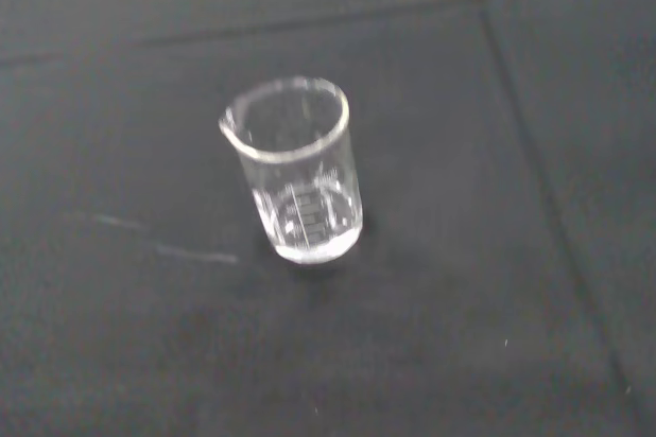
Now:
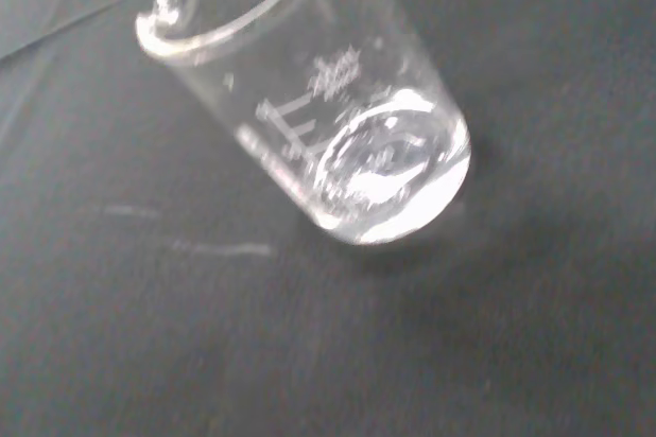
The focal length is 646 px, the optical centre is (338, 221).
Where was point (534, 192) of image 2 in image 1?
[395, 247]
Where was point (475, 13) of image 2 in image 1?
[364, 141]
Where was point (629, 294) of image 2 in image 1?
[437, 300]
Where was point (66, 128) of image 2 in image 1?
[37, 148]
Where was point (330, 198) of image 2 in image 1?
[293, 238]
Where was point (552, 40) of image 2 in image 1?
[406, 169]
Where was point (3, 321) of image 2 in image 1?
[5, 288]
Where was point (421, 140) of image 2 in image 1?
[344, 212]
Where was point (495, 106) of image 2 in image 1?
[376, 198]
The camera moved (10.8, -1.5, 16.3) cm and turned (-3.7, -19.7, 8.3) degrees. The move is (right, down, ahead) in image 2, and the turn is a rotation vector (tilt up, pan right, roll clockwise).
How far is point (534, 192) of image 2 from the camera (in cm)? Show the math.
Same point in image 1: (395, 247)
Lens distortion: small
Corrected for the turn = (395, 247) rotated by (3.7, 19.7, -8.3) degrees = (635, 179)
Shift in x = 635 - 534 = 101 px
Pixels from centre = 635 - 338 = 297 px
Depth = (focal length * move right - pixels from centre * move ahead) / shift = (646 * 10.8 - 297 * 16.3) / 101 = (6976.8 - 4841.1) / 101 = 2135.7 / 101 = 21.1 cm
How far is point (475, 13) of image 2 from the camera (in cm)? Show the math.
Same point in image 1: (364, 141)
Lens distortion: small
Corrected for the turn = (364, 141) rotated by (3.7, 19.7, -8.3) degrees = (583, 70)
Shift in x = 583 - 475 = 108 px
Pixels from centre = 583 - 338 = 245 px
Depth = (focal length * move right - pixels from centre * move ahead) / shift = (646 * 10.8 - 245 * 16.3) / 108 = (6976.8 - 3993.5) / 108 = 2983.3 / 108 = 27.6 cm
